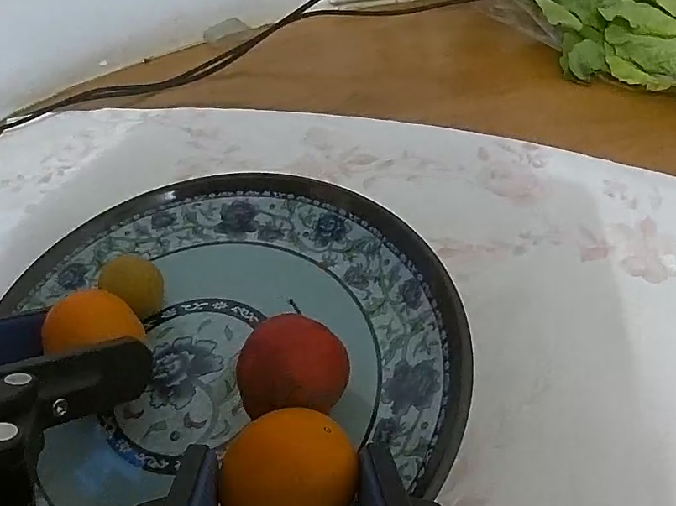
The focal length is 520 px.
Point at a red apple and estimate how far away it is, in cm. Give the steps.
Position in the image: (292, 361)
Edges: (236, 369), (350, 359)
Span in pixels = √((350 − 236)² + (369 − 359)²) = 114 px
Real span ≈ 3.1 cm
Depth = focal length × real span ÷ span in pixels = 520 × 3.1 ÷ 114 = 14.1 cm
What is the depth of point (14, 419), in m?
0.098
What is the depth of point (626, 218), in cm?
18.5
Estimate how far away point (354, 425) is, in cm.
14.7
